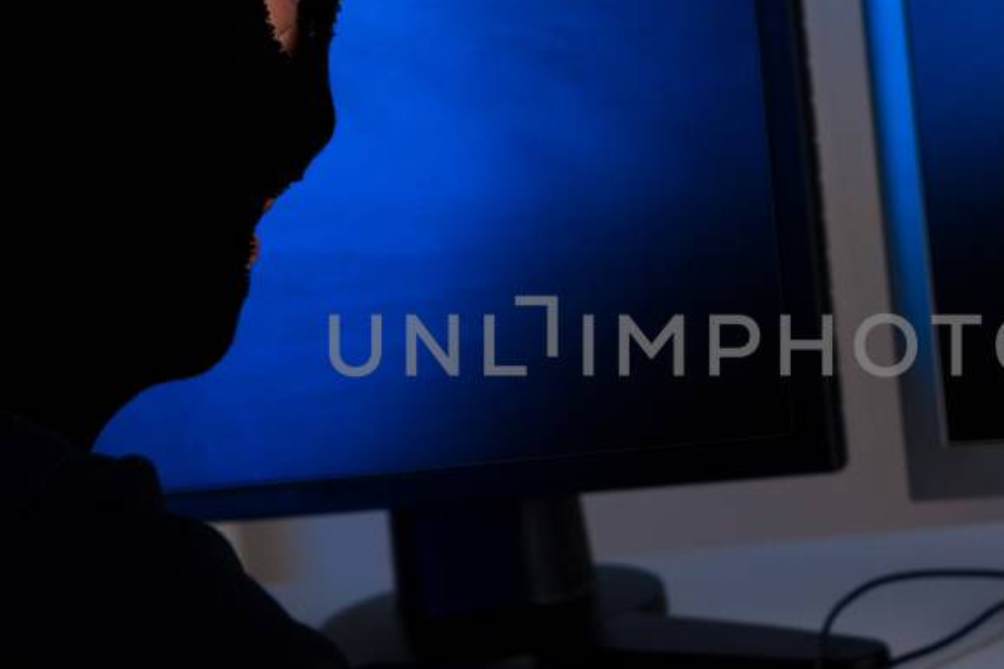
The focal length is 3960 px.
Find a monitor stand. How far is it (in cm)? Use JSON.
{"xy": [548, 609], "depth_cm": 203.5}
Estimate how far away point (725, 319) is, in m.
1.937
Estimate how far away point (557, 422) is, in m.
1.965
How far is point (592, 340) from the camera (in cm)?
195.2
